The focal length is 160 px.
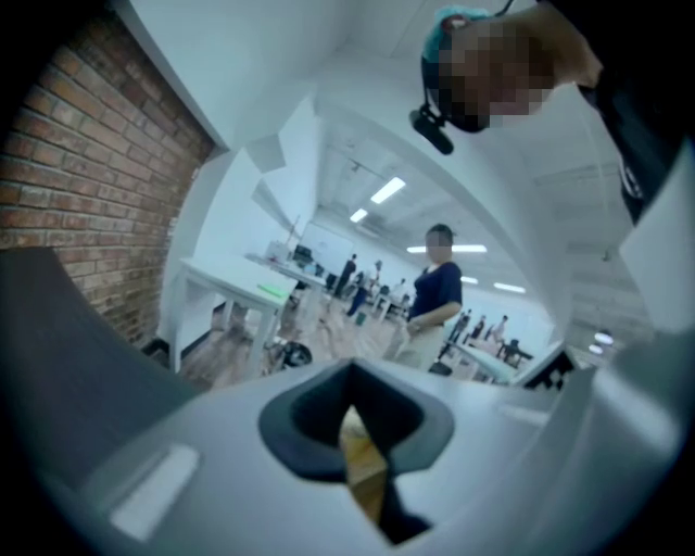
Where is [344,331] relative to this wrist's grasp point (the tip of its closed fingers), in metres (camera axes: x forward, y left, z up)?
(2.633, 0.067, -0.856)

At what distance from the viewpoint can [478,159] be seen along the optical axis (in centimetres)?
110.8

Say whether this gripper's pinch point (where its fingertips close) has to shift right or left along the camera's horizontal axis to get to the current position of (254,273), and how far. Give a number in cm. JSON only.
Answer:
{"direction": "left", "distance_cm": 63.1}

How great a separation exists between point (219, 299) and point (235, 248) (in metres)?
0.571

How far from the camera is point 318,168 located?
115.37 inches

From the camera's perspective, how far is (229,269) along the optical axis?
31.91 inches

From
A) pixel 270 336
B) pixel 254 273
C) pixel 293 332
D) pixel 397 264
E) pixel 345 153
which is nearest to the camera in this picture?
pixel 254 273

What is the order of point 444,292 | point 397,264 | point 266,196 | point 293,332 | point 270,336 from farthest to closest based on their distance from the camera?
point 397,264
point 293,332
point 266,196
point 270,336
point 444,292

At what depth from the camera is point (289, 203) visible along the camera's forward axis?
2216 millimetres

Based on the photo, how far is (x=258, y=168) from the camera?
947 mm

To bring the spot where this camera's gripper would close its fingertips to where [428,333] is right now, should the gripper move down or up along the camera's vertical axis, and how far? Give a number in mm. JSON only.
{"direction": "down", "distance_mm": 265}

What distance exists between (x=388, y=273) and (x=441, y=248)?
4435mm

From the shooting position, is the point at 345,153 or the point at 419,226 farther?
the point at 419,226

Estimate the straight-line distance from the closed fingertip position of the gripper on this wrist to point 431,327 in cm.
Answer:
92.1

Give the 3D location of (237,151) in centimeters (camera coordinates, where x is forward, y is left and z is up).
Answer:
(65.5, 61.0, 70.5)

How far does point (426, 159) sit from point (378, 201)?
2.485m

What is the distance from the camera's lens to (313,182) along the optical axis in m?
3.128

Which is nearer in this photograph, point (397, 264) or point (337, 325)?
point (337, 325)

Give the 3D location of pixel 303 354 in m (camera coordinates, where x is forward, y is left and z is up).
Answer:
(1.389, 0.409, -0.691)

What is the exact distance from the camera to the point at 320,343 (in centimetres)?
198.4

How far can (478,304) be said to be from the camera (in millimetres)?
4426

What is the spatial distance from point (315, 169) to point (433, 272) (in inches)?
117.14

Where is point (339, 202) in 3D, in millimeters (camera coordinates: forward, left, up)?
(4983, 287, 2490)

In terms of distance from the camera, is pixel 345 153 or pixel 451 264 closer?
pixel 451 264

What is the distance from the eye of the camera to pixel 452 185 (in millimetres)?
1157

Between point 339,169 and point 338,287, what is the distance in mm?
3054

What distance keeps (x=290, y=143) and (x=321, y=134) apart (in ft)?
5.520
